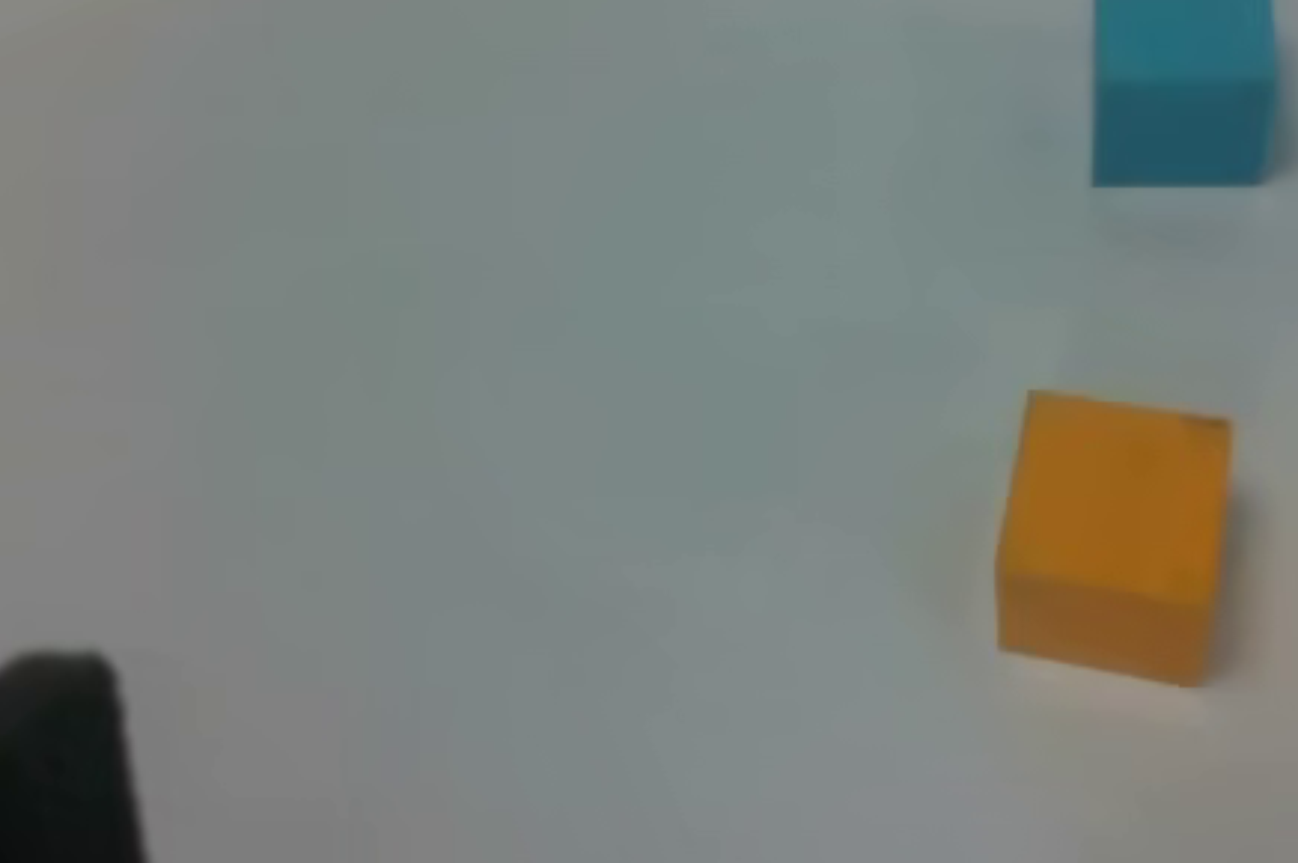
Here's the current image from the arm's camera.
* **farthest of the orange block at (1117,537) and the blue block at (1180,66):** blue block
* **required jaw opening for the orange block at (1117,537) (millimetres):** 41
